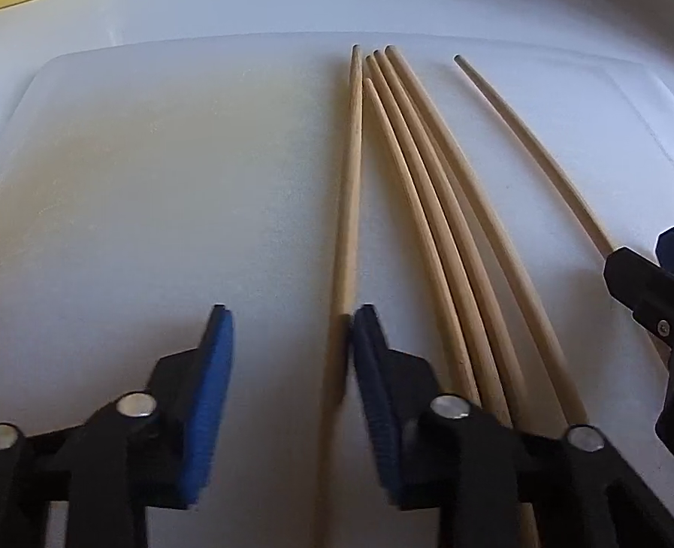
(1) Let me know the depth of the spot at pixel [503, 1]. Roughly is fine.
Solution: about 29 cm
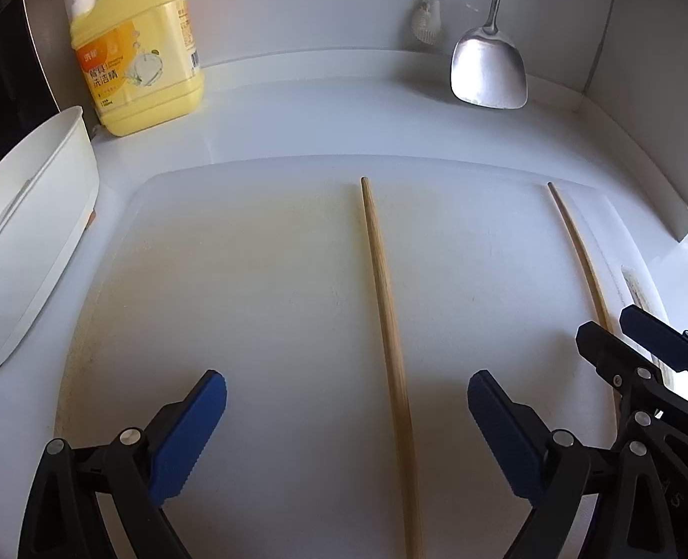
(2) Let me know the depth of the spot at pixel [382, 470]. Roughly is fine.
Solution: about 10 cm
